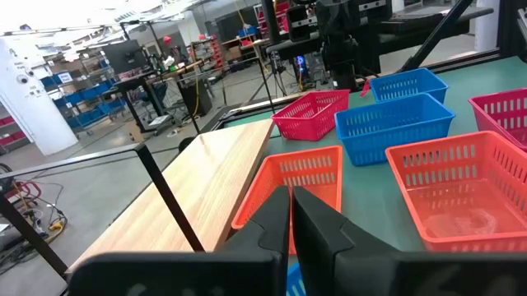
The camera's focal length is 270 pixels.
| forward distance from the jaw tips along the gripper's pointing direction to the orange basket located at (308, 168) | 29.4 cm |
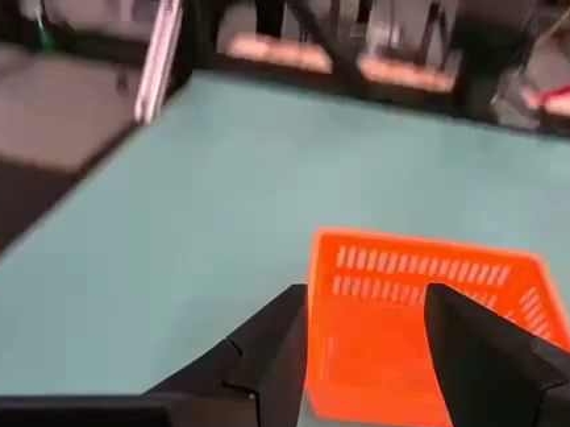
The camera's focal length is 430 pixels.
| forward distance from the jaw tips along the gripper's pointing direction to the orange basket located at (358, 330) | 15.0 cm |
